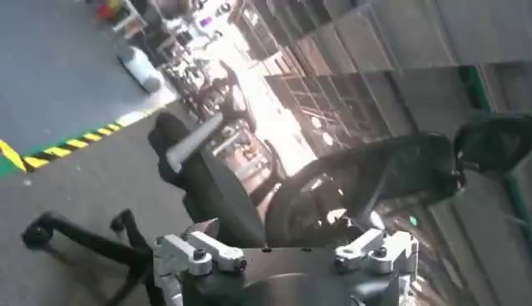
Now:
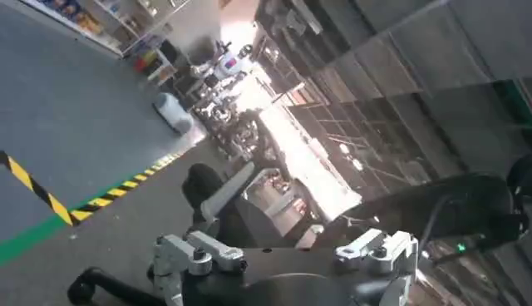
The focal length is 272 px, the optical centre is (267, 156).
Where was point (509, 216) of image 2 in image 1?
[451, 177]
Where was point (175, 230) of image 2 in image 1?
[140, 187]
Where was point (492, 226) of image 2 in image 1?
[435, 185]
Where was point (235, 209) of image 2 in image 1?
[201, 158]
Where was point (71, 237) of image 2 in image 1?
[26, 183]
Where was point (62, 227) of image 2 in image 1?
[15, 172]
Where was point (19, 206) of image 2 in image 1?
out of view
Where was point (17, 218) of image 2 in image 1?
out of view
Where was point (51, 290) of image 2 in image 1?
[1, 232]
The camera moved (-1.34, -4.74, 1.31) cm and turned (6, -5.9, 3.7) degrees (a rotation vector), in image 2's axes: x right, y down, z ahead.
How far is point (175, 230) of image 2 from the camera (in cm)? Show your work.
Match in image 1: (140, 187)
Lens distortion: small
With the camera's turn undone = (140, 187) rotated by (-6, 5.9, -3.7) degrees = (174, 222)
Shift in y = 222 − 230 = -8 px, too small to triangulate
Depth ≈ 153.7 cm
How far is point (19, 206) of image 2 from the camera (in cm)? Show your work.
Match in image 1: out of view, so can't triangulate
Depth ≈ 83.2 cm
